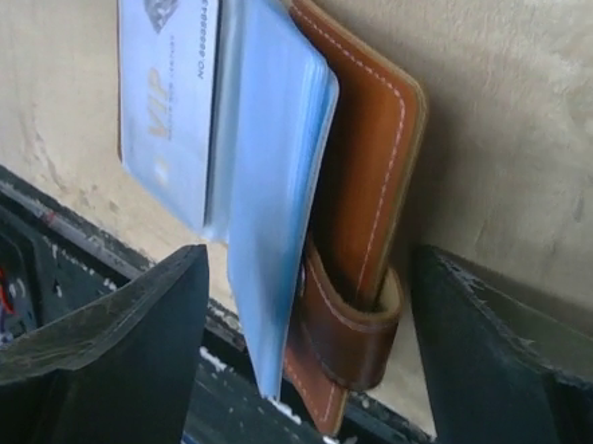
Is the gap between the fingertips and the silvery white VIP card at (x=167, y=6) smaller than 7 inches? yes
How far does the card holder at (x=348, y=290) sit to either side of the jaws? right by 0.4 inches
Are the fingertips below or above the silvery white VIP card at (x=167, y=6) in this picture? below
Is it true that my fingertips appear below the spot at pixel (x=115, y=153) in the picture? yes
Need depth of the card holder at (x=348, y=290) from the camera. 5.1 inches
